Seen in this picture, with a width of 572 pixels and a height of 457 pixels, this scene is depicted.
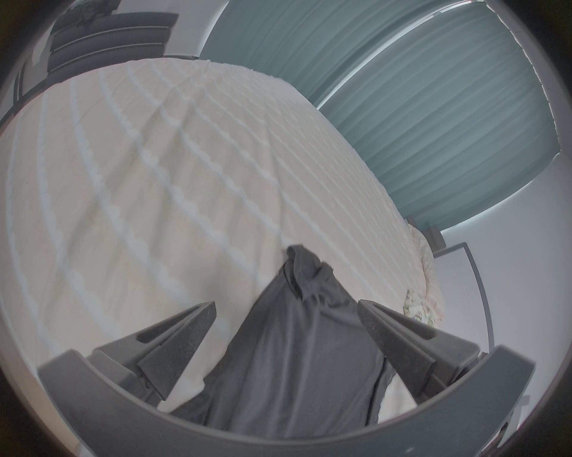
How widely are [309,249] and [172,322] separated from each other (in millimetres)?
230

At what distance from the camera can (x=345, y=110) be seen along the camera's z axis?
104.7cm

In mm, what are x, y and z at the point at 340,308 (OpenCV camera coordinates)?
(97, 142, 247)

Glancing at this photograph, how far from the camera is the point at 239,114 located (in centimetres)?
31.3

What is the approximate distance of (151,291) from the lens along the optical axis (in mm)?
113

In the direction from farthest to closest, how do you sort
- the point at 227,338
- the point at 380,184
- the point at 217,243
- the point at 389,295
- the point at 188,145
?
the point at 380,184, the point at 389,295, the point at 188,145, the point at 217,243, the point at 227,338

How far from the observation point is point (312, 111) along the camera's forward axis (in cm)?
76.2

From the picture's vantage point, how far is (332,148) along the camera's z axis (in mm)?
616

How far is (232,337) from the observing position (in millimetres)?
140

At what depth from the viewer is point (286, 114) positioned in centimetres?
48.7

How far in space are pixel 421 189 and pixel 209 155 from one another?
1726 mm

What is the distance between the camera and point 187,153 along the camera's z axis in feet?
0.64

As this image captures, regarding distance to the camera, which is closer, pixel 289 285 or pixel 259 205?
pixel 289 285

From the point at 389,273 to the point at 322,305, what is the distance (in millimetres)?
378

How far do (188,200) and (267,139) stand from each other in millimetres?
250

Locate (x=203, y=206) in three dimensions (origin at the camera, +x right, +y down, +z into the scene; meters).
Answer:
(-0.104, -0.027, 0.183)

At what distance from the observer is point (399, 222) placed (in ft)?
2.93

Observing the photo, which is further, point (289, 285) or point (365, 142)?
point (365, 142)

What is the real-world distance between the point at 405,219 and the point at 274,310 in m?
1.82

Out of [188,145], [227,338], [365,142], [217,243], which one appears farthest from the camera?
[365,142]

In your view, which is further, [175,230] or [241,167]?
[241,167]

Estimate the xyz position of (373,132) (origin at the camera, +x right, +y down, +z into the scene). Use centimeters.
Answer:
(74.6, -81.3, 106.6)

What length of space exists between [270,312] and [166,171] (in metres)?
0.22
